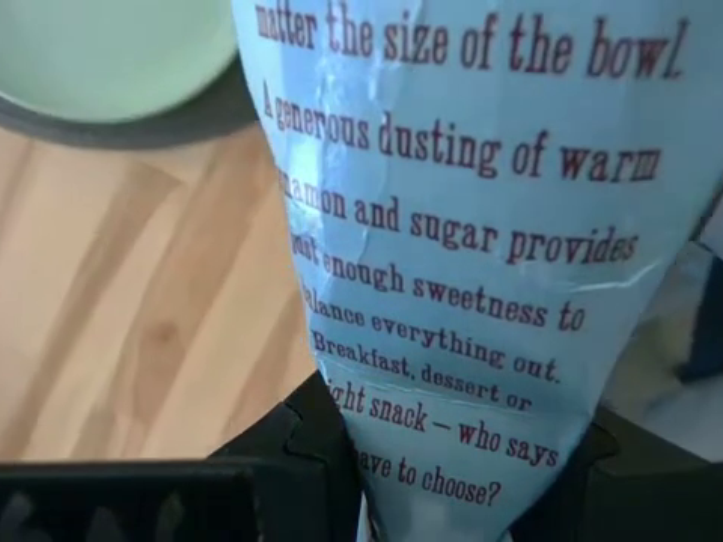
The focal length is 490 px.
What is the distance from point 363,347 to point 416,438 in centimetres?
1.5

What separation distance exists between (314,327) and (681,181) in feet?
0.16

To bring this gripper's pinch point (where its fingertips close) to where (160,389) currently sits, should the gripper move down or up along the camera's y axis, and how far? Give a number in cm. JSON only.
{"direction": "down", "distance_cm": 6.2}

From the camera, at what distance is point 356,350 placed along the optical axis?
6.8 cm

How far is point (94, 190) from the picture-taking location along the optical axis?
0.32 metres

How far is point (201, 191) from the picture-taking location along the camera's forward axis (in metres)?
0.32

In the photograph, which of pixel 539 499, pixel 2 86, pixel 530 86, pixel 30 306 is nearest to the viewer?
pixel 530 86

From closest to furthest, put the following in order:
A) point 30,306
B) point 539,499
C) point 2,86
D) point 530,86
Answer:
1. point 530,86
2. point 539,499
3. point 2,86
4. point 30,306

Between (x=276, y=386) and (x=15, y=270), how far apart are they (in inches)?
7.33

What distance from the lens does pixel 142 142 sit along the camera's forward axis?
316 millimetres

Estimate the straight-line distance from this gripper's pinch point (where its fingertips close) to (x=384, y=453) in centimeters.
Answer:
3.9

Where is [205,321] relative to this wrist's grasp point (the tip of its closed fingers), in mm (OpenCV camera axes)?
(-121, 15, 229)

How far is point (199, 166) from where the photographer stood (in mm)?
321

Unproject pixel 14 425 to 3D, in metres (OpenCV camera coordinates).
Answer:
(-0.238, 0.106, 0.340)

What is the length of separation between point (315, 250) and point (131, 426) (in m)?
0.34

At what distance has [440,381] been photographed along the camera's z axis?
0.07 metres

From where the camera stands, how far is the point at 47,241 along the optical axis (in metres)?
0.32

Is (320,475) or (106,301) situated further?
(106,301)

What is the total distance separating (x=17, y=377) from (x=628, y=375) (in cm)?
44.3

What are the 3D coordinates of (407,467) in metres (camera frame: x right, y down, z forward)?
(0.007, 0.029, 0.071)

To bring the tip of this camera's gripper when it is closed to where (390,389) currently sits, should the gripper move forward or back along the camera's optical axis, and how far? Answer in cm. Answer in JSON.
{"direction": "back", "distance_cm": 4.1}

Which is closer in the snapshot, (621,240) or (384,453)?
(621,240)

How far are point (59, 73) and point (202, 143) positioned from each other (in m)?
0.09

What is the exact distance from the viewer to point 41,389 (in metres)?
0.34

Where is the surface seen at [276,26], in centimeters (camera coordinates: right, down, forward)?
(-0.9, -2.7, 5.4)

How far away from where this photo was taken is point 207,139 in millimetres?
318

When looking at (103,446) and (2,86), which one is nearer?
(2,86)
